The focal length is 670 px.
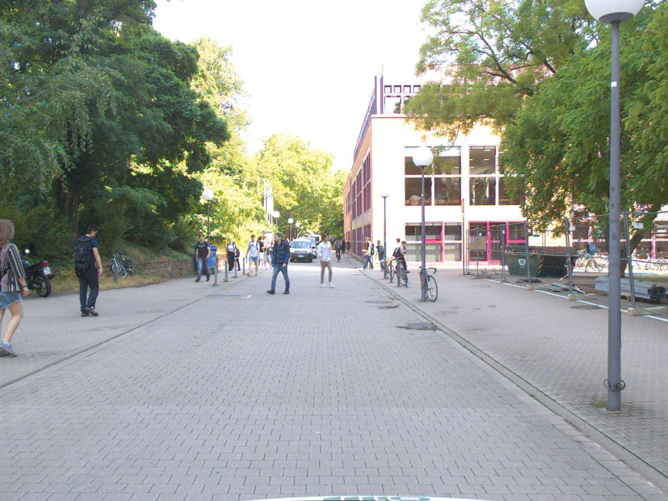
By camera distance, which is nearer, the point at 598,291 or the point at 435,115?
the point at 598,291

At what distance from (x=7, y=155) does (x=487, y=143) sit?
3302 centimetres

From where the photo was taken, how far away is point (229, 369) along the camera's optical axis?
329 inches

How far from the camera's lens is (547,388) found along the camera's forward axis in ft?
23.3

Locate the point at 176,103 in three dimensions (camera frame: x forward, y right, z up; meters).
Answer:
(26.32, -6.13, 5.46)

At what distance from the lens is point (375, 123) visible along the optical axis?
42831 mm

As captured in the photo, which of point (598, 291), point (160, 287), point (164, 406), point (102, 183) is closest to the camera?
point (164, 406)

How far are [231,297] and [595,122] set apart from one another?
10554 millimetres

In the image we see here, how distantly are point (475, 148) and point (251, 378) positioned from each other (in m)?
40.0

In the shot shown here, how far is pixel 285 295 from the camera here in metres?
20.2

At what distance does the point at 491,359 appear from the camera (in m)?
9.04

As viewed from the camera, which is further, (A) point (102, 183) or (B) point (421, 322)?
(A) point (102, 183)

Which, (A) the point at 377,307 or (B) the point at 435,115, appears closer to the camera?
(A) the point at 377,307

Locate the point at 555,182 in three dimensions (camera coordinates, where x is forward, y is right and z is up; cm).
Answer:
(2029, 670, 197)

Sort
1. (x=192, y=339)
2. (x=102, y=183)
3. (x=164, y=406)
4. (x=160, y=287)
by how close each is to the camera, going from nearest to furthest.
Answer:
1. (x=164, y=406)
2. (x=192, y=339)
3. (x=160, y=287)
4. (x=102, y=183)

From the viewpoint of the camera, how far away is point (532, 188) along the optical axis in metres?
22.0

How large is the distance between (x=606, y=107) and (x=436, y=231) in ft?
122

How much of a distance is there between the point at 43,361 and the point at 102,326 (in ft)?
12.3

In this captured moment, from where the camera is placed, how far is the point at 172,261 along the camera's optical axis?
29.7 metres

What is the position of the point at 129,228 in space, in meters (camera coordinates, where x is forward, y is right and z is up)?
(26.68, -8.06, 0.80)

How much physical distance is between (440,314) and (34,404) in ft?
31.6

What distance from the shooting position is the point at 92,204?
26732mm

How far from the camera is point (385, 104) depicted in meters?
48.7
